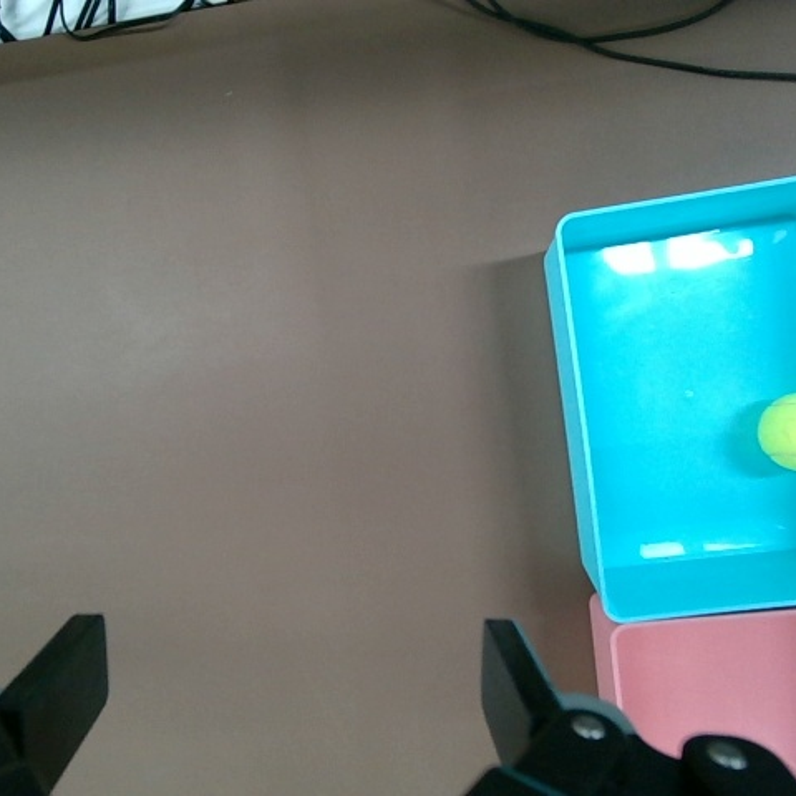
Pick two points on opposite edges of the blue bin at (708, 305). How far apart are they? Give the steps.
True size ≈ 31.2 cm
Opposite edges: (704, 193), (742, 609)
Apparent size = sqrt((742 - 704)^2 + (609 - 193)^2) = 418 px
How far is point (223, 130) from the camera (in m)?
0.602
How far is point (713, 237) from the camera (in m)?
0.559
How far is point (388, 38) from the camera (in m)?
0.581
